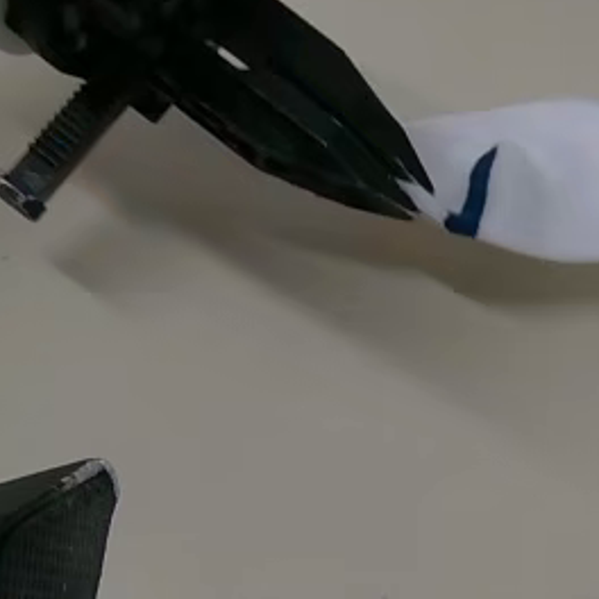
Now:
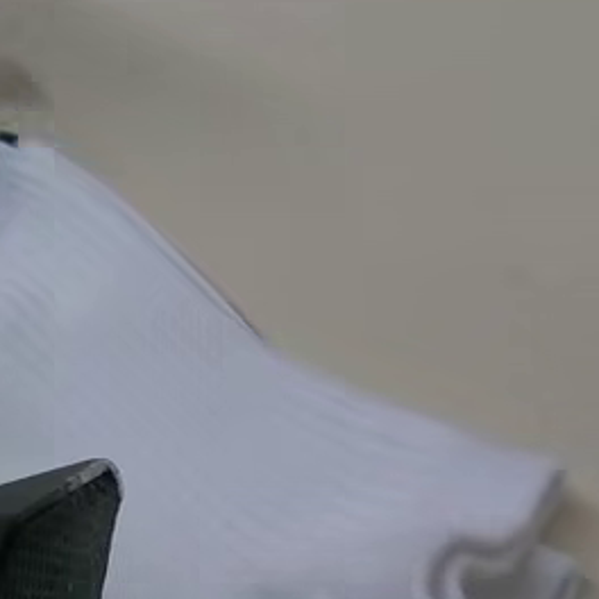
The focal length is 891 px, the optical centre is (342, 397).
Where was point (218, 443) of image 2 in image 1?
out of view
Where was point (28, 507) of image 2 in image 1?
on the gripper
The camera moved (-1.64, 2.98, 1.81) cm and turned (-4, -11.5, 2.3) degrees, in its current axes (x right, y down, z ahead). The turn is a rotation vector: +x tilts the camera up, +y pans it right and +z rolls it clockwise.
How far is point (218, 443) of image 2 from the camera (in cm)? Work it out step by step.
Match in image 1: out of view, so can't triangulate
Depth by eye ≈ 17.2 cm
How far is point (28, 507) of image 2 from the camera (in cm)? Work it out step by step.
Match in image 1: it moves with the camera, so can't triangulate
Depth by eye ≈ 8.0 cm
